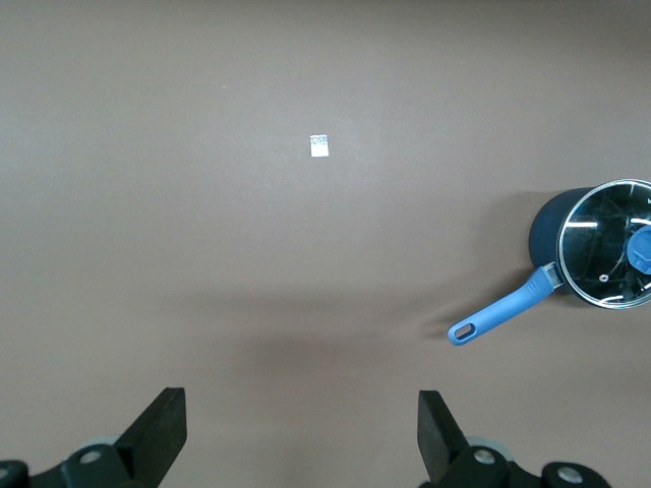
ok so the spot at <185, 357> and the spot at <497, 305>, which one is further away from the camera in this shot The spot at <185, 357>
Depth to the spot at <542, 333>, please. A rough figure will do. ~0.61 meters
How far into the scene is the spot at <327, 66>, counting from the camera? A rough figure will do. ~0.57 meters
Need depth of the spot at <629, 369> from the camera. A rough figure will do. ~0.62 meters
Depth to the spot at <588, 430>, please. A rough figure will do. ~0.63 meters
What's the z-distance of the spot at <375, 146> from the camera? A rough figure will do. ~0.58 meters
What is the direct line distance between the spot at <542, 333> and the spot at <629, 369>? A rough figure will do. ~0.15 meters
